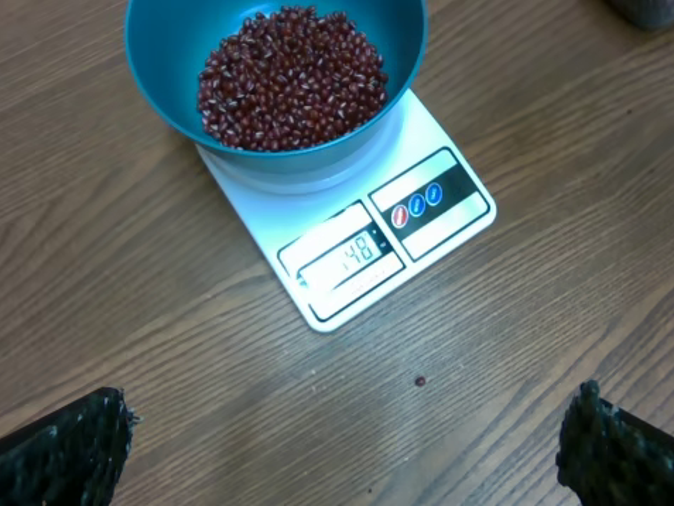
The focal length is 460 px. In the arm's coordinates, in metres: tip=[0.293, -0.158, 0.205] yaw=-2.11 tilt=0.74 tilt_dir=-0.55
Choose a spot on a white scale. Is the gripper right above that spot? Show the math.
White scale: pixel (353, 228)
Where the gripper would land: (347, 397)
Error right in the picture ≈ 0.003 m
Error up in the picture ≈ 0.109 m
Picture right, in the arm's axes = (cos(yaw), sin(yaw)) = (cos(-2.11), sin(-2.11)) = (-0.513, -0.858)
Picture up, in the arm's axes = (-sin(yaw), cos(yaw)) = (0.858, -0.513)
Move = error right × picture right + error up × picture up = 0.003 × (-0.513, -0.858) + 0.109 × (0.858, -0.513) = (0.092, -0.058) m
Goal = tip + move = (0.293, -0.158) + (0.092, -0.058) = (0.385, -0.216) m
Distance to move = √(0.092² + (-0.058)²) = 0.109 m
Lined up (within 0.02 m)? 0.109 ≥ 0.02, so no
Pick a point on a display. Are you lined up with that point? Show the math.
Display: pixel (346, 259)
Where the gripper would land: (347, 397)
Error right in the picture ≈ -0.002 m
Error up in the picture ≈ 0.089 m
Picture right, in the arm's axes = (cos(yaw), sin(yaw)) = (cos(-2.11), sin(-2.11)) = (-0.513, -0.858)
Picture up, in the arm's axes = (-sin(yaw), cos(yaw)) = (0.858, -0.513)
Move = error right × picture right + error up × picture up = -0.002 × (-0.513, -0.858) + 0.089 × (0.858, -0.513) = (0.077, -0.044) m
Goal = tip + move = (0.293, -0.158) + (0.077, -0.044) = (0.370, -0.202) m
Distance to move = √(0.077² + (-0.044)²) = 0.089 m
Lined up (within 0.02 m)? 0.089 ≥ 0.02, so no
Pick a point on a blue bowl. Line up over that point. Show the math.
Blue bowl: pixel (177, 26)
Where the gripper would land: (347, 397)
Error right in the picture ≈ -0.109 m
Error up in the picture ≈ 0.221 m
Picture right, in the arm's axes = (cos(yaw), sin(yaw)) = (cos(-2.11), sin(-2.11)) = (-0.513, -0.858)
Picture up, in the arm's axes = (-sin(yaw), cos(yaw)) = (0.858, -0.513)
Move = error right × picture right + error up × picture up = -0.109 × (-0.513, -0.858) + 0.221 × (0.858, -0.513) = (0.246, -0.020) m
Goal = tip + move = (0.293, -0.158) + (0.246, -0.020) = (0.539, -0.178) m
Distance to move = √(0.246² + (-0.020)²) = 0.247 m
Lined up before moving (within 0.02 m)? 0.247 ≥ 0.02, so no
